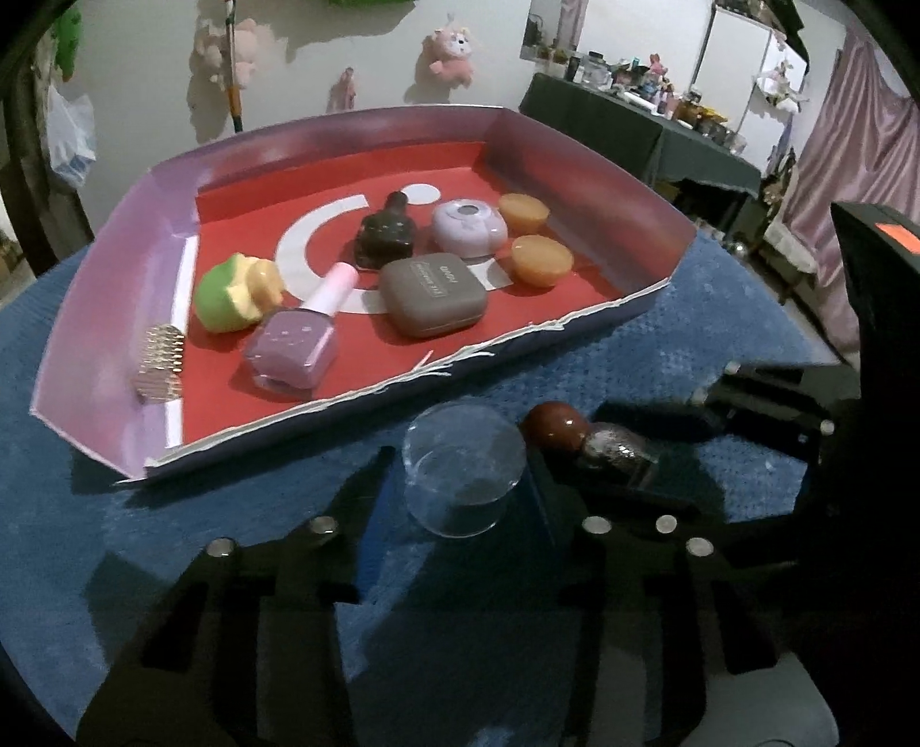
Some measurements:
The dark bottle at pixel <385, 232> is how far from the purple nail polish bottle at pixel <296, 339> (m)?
Close to 0.091 m.
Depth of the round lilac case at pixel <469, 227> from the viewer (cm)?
Depth: 19.8 cm.
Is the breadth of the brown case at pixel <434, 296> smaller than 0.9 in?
no
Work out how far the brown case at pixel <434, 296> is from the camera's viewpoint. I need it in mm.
The depth is 164 mm.
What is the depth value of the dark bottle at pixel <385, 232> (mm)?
Depth: 191 mm.
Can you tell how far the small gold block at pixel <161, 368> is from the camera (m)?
Depth: 0.120 m.
